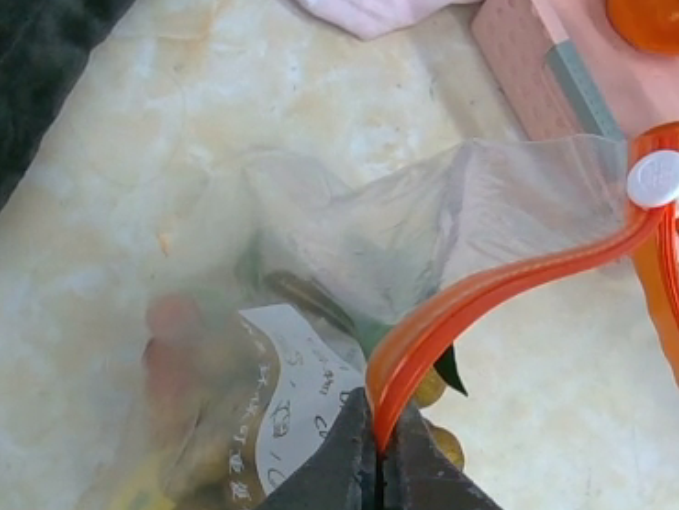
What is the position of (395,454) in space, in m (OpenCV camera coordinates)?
(0.009, 0.030, 0.107)

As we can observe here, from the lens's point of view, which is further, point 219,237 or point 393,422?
point 219,237

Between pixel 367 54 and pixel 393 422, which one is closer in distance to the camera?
pixel 393 422

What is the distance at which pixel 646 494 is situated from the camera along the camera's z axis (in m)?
0.429

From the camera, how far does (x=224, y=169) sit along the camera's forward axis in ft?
1.354

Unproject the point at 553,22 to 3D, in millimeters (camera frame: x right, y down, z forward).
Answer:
(116, -125, 393)

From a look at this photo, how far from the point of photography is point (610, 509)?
1.380ft

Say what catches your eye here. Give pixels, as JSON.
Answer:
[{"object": "white slider", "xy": [661, 180]}]

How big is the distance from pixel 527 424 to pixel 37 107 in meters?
0.313

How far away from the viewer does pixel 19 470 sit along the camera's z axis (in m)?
0.348

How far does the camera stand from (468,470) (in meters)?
0.404

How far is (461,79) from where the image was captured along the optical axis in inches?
18.41

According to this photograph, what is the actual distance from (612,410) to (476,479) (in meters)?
0.104

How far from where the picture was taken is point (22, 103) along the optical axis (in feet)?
1.088

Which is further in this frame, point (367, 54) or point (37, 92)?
point (367, 54)

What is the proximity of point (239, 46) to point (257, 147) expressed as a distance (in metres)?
0.062

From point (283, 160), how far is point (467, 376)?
6.53 inches

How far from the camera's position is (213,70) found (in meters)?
0.426
